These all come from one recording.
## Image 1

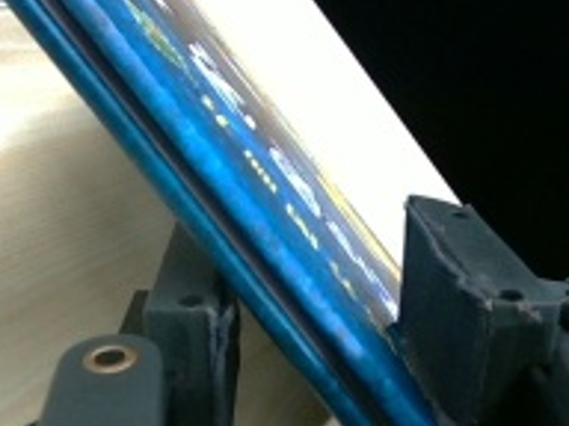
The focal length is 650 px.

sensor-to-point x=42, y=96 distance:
26.0 centimetres
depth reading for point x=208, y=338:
7.3 centimetres
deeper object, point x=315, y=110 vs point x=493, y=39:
point x=493, y=39
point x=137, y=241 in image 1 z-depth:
25.5 centimetres
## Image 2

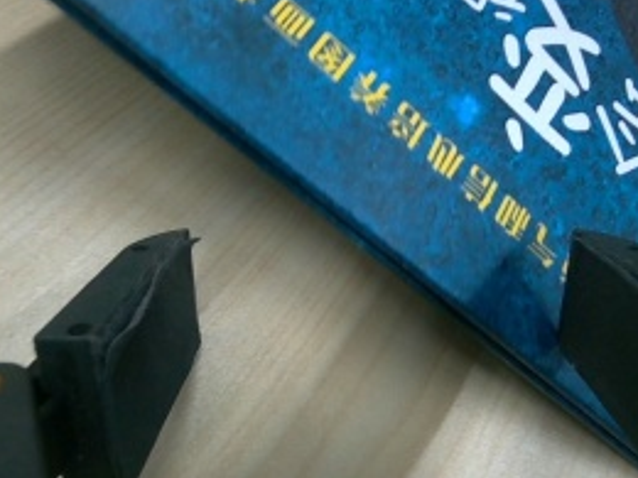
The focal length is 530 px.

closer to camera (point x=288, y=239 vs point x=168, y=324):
point x=168, y=324
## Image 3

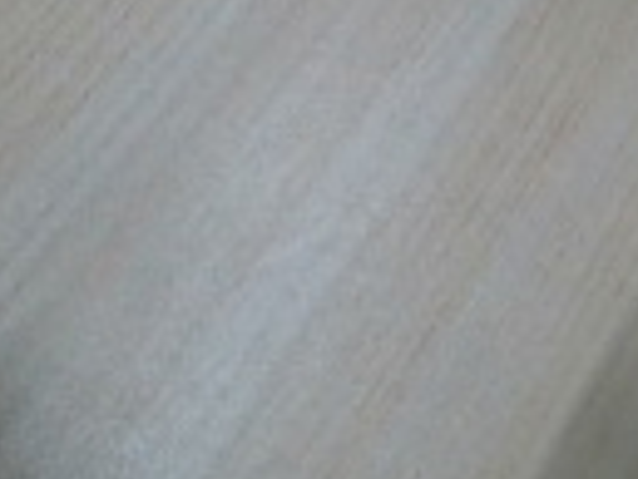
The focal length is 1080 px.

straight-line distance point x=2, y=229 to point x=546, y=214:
6.2 centimetres
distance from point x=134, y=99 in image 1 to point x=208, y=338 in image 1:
2.9 centimetres
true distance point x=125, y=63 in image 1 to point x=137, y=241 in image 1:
18.8 centimetres
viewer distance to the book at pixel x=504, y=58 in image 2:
10.0 centimetres
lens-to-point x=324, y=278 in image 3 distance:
11.8 centimetres
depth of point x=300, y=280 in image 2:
12.1 centimetres
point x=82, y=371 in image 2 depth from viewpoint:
6.2 centimetres
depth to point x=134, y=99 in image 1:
7.5 centimetres
